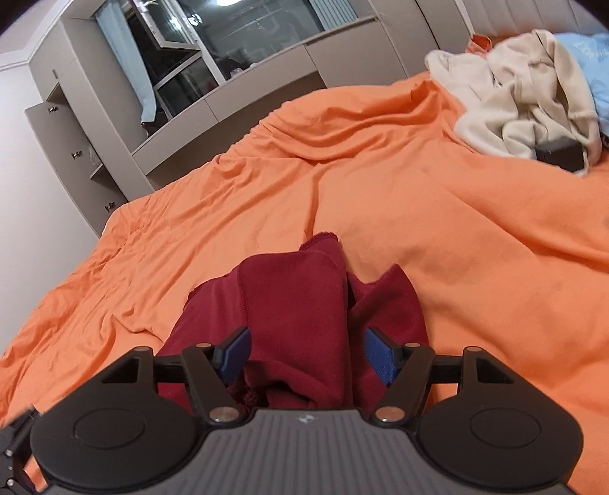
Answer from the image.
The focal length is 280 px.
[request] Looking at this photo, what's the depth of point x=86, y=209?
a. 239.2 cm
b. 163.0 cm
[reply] b
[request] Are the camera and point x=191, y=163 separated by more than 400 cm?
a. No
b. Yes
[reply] a
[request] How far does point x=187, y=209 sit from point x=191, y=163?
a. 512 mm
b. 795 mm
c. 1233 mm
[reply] c
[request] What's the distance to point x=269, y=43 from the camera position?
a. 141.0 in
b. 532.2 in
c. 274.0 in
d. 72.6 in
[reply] d
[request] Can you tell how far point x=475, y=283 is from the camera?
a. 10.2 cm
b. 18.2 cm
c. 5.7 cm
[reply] b
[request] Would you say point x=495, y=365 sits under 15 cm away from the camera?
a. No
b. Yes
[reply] b
